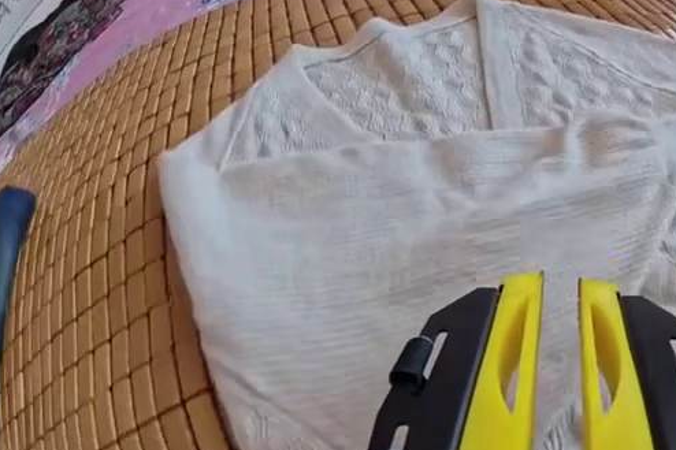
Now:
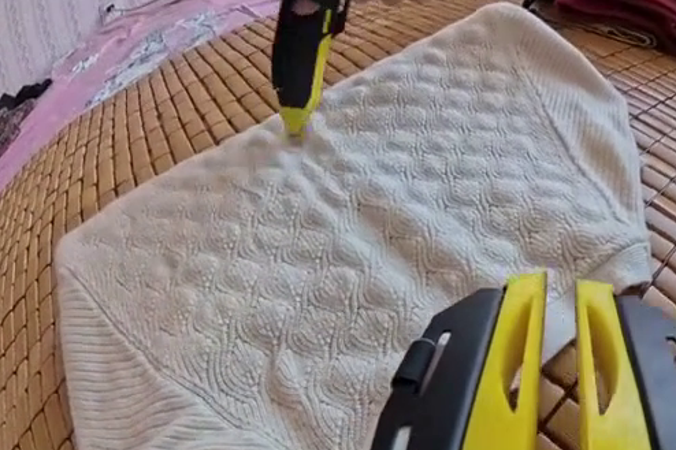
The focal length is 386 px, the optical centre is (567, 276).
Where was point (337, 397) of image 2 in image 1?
out of view
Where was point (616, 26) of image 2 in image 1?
out of view
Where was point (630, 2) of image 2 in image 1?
out of view
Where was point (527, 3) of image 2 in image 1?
out of view
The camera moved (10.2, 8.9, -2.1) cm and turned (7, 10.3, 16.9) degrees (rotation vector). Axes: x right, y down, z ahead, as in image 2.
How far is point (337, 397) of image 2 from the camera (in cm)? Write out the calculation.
Same point in image 1: out of view, so can't triangulate
Depth: about 14.8 cm
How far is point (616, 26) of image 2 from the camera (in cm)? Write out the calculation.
Same point in image 1: out of view, so can't triangulate
Depth: about 49.5 cm
